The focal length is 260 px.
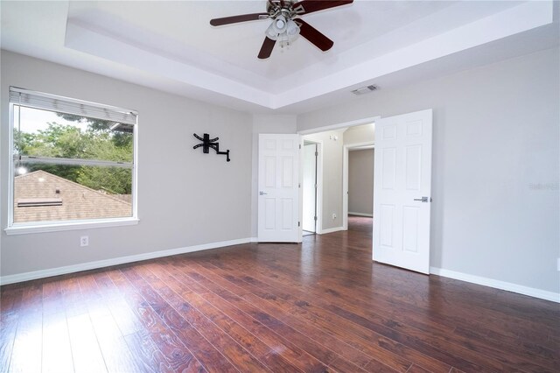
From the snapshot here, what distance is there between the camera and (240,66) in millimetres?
3633

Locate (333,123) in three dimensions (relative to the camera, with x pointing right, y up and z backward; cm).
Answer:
(92, 109, -446)

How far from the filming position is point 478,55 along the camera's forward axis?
2.72m

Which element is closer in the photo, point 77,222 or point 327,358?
point 327,358

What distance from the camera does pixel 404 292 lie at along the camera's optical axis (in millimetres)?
2709

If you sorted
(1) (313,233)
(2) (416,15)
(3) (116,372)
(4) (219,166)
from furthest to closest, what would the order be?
(1) (313,233)
(4) (219,166)
(2) (416,15)
(3) (116,372)

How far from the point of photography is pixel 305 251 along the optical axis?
4355mm

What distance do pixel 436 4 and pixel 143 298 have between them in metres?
3.87

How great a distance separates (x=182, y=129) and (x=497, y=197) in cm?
425

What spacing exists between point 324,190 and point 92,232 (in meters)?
4.31

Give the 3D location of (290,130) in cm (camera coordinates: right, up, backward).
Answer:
(22, 110, -514)

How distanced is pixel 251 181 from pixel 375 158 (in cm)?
234

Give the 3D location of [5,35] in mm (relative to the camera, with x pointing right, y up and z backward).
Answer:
(-2597, 1429, -2463)

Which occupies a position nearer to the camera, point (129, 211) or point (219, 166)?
point (129, 211)

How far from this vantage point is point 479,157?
298cm

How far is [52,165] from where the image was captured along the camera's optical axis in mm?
3109

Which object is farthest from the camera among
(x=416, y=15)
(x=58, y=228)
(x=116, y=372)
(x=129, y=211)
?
(x=129, y=211)

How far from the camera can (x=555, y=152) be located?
2.55 metres

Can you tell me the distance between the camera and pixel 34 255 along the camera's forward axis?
2.94m

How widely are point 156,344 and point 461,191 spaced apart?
346 centimetres

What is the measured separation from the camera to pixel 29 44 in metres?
2.62

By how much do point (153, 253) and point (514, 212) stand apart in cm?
454

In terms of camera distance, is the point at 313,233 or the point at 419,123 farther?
the point at 313,233
